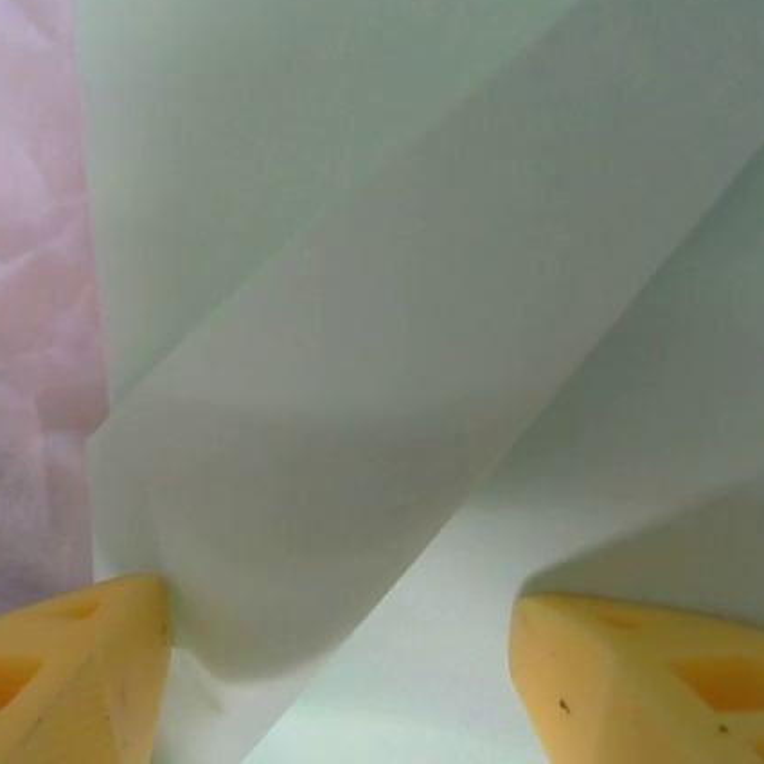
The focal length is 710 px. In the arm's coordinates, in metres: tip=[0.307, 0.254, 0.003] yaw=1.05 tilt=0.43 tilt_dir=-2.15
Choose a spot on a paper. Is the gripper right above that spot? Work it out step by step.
Paper: at (301, 444)
Going straight down, the gripper lands at: (359, 607)
Gap right in the image ≈ -0.004 m
Gap up in the image ≈ 0.029 m
Image right, in the arm's axes = (cos(yaw), sin(yaw)) = (cos(1.05), sin(1.05)) = (0.498, 0.867)
Image up, in the arm's axes = (-sin(yaw), cos(yaw)) = (-0.867, 0.498)
Move = gap right × image right + gap up × image up = -0.004 × (0.498, 0.867) + 0.029 × (-0.867, 0.498) = (-0.027, 0.011) m
Goal = tip + move = (0.307, 0.254) + (-0.027, 0.011) = (0.280, 0.265) m
Distance to move = √((-0.027)² + 0.011²) = 0.029 m
Lined up (within 0.02 m)? 0.029 ≥ 0.02, so no
